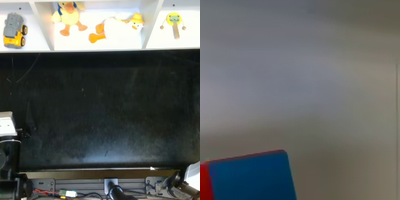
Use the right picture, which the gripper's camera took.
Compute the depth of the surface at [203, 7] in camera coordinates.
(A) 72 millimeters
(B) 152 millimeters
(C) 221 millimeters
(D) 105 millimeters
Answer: C
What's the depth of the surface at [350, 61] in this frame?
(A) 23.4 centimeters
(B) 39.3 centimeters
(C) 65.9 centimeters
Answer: A
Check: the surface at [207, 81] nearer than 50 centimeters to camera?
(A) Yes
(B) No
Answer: A
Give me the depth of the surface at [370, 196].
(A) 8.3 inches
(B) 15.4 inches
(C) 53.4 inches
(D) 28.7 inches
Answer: A
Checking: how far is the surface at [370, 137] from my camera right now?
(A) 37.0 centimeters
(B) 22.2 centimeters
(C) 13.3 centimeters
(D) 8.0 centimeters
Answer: B
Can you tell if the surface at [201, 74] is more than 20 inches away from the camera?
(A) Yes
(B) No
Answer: B
